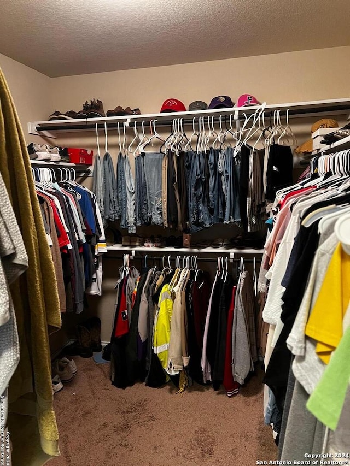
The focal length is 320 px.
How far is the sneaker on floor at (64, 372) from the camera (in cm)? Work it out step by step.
Edges: (63, 358), (63, 383)
True span parallel to the image plane ≈ 20.0 cm
Apparent span = 383 - 358 = 25 px
Distance = focal length × true span / apparent span = 320 × 20.0 / 25 = 256.0 cm
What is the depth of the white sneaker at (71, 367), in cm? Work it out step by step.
Edges: (61, 358), (77, 373)
True span parallel to the image plane ≈ 17.5 cm
Apparent span = √((77 - 61)² + (373 - 358)²) = 22 px
Distance = focal length × true span / apparent span = 320 × 17.5 / 22 = 254.5 cm
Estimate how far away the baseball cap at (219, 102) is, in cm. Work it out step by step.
Edges: (208, 106), (234, 104)
True span parallel to the image plane ≈ 19.5 cm
Apparent span = √((234 - 208)² + (106 - 104)²) = 26 px
Distance = focal length × true span / apparent span = 320 × 19.5 / 26 = 240.0 cm
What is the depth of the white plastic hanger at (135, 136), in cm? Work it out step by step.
Edges: (136, 121), (128, 152)
True span parallel to the image plane ≈ 27.4 cm
Apparent span = √((136 - 128)² + (152 - 121)²) = 32 px
Distance = focal length × true span / apparent span = 320 × 27.4 / 32 = 274.0 cm
